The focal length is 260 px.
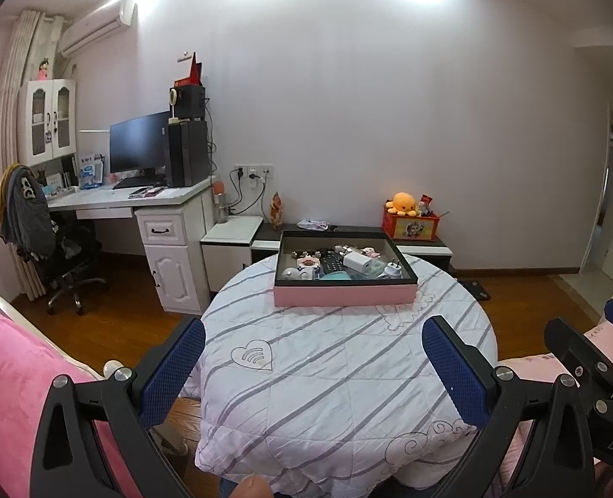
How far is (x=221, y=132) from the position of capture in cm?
151.0

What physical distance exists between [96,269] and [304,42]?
7.968 feet

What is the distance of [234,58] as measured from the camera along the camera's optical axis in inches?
51.00

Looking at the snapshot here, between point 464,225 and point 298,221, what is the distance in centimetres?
125.3

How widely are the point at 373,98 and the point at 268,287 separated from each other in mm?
1408

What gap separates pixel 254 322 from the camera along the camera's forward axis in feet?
1.469

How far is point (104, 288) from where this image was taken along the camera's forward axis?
1590 millimetres

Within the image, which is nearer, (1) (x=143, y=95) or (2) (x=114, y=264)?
(1) (x=143, y=95)

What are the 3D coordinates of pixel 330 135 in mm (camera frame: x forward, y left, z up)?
(1514, -150, 702)

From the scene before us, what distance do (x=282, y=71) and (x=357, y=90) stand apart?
47.5 cm

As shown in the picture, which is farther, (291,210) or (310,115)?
(291,210)

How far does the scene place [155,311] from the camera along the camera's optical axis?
1461 mm

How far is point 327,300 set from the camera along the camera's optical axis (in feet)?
1.622

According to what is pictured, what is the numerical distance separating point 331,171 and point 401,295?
126.3 cm

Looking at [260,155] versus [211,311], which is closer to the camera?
[211,311]

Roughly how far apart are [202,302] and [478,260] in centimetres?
210.6

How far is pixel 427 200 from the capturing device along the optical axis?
162.6 cm

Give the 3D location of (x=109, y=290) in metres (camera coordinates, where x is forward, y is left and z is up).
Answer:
(1.585, 1.519, -0.331)

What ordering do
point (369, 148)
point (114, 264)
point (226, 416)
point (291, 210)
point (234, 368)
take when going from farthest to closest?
point (114, 264) → point (291, 210) → point (369, 148) → point (234, 368) → point (226, 416)

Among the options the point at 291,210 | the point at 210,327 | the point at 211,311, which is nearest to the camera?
the point at 210,327

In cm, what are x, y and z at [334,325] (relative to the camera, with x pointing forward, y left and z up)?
(45.2, -5.0, -13.6)

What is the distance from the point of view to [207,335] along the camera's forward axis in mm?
412

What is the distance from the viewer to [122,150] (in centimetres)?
140.3
